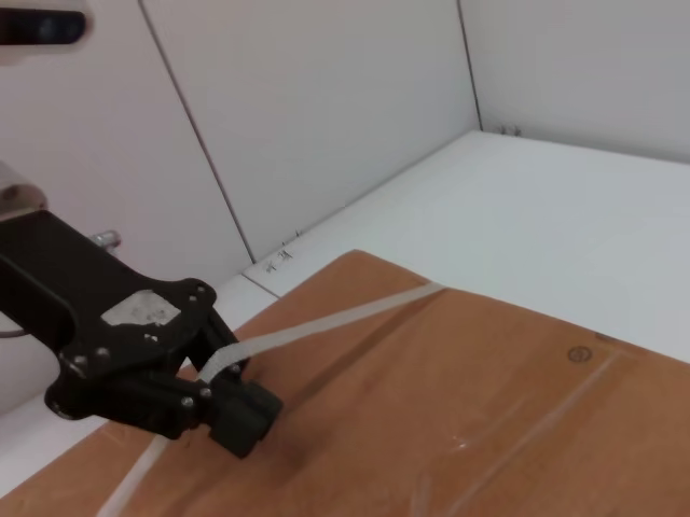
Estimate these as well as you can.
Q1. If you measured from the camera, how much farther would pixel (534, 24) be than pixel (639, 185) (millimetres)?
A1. 116 mm

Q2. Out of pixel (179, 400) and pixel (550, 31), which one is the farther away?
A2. pixel (550, 31)

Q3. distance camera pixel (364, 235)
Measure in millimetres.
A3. 770 mm

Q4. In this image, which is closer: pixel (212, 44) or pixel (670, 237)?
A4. pixel (670, 237)

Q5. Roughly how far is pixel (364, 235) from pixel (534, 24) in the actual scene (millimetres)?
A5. 329 mm

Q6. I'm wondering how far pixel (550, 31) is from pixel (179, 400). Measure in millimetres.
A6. 661 mm

